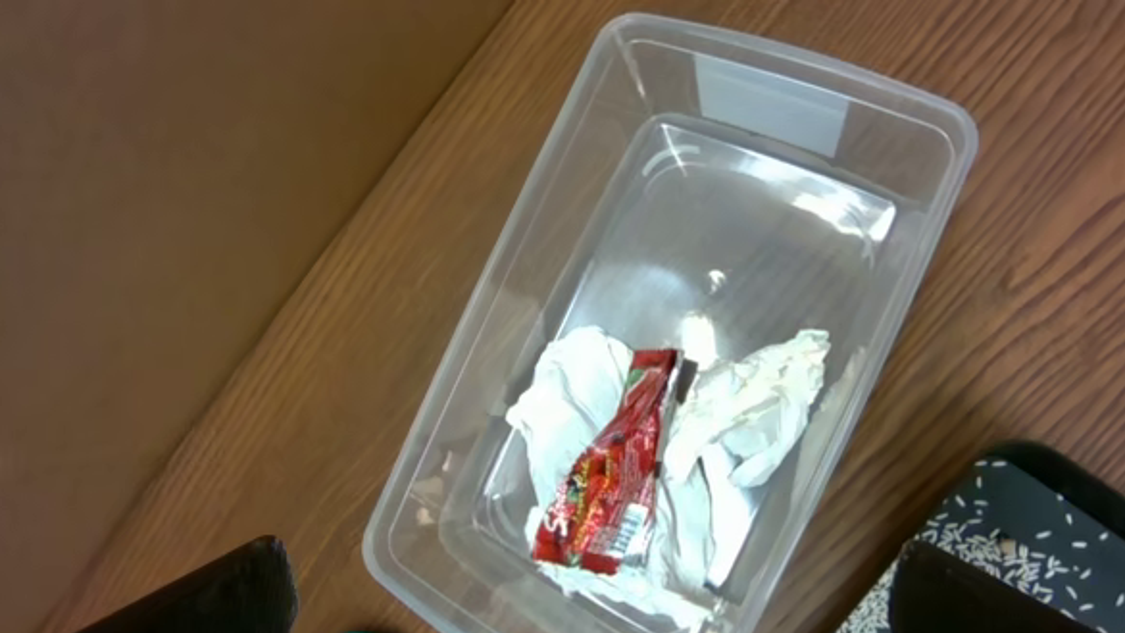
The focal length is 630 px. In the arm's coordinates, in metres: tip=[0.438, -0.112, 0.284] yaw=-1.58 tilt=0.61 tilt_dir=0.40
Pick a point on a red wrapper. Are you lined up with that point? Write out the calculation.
Red wrapper: at (612, 474)
Spot straight below the gripper: (716, 462)
Error right in the image ≈ -0.055 m
Error up in the image ≈ -0.007 m
Image right, in the arm's axes = (cos(yaw), sin(yaw)) = (cos(-1.58), sin(-1.58)) = (-0.009, -1.000)
Image up, in the arm's axes = (-sin(yaw), cos(yaw)) = (1.000, -0.009)
Move = error right × image right + error up × image up = -0.055 × (-0.009, -1.000) + (-0.007) × (1.000, -0.009) = (-0.007, 0.055) m
Goal = tip + move = (0.438, -0.112) + (-0.007, 0.055) = (0.431, -0.057) m
Length of the move = √((-0.007)² + 0.055²) = 0.055 m
Lined up (within 0.02 m)? 0.055 ≥ 0.02, so no
